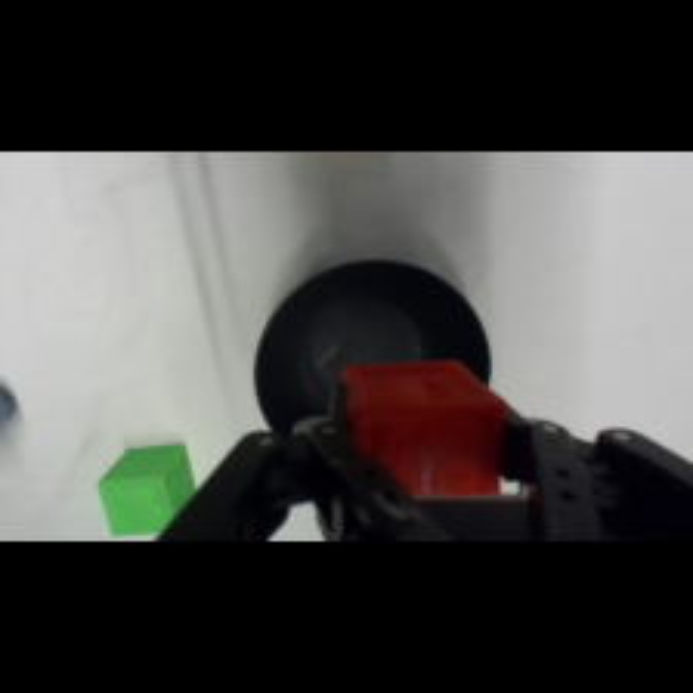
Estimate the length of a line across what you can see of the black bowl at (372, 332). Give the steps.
True size ≈ 15.9 cm
Edge pixels: (258, 362), (471, 309)
Apparent size = sqrt((471 - 258)^2 + (362 - 309)^2) = 219 px
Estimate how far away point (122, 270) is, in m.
0.310
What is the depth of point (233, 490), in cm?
9.0
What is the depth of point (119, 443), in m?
0.355
